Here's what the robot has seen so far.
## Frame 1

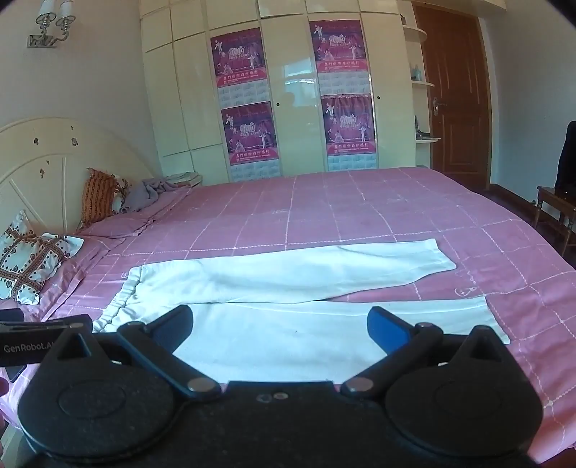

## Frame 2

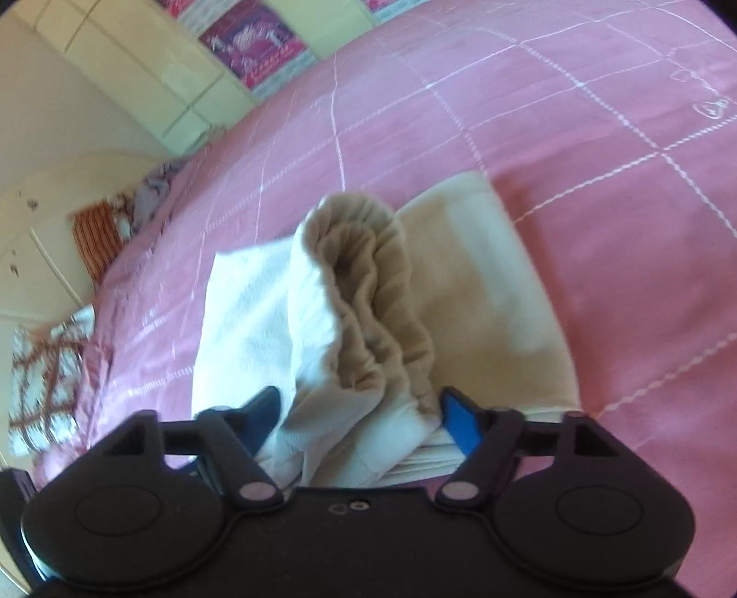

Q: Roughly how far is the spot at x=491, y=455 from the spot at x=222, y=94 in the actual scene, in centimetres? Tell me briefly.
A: Somewhere around 198.2 centimeters.
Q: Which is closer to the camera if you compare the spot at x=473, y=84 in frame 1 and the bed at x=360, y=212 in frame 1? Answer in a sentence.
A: The closer one is the bed at x=360, y=212 in frame 1.
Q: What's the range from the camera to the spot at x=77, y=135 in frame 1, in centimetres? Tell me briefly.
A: Somewhere near 105.4 centimeters.
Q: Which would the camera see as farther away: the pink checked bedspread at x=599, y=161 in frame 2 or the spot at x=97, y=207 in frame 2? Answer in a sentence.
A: The spot at x=97, y=207 in frame 2 is further.
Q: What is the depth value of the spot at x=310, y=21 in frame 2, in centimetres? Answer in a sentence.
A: It's roughly 120.4 centimeters from the lens.
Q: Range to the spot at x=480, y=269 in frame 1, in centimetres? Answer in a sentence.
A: It's roughly 51.5 centimeters from the lens.
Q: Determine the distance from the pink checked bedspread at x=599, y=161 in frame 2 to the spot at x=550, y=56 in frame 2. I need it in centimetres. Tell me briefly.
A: 23.0 centimeters or so.
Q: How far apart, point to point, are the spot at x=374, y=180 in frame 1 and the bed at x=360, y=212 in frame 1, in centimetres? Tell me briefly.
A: Around 44.9 centimeters.
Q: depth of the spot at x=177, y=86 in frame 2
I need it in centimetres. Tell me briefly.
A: Maybe 135.3 centimeters.
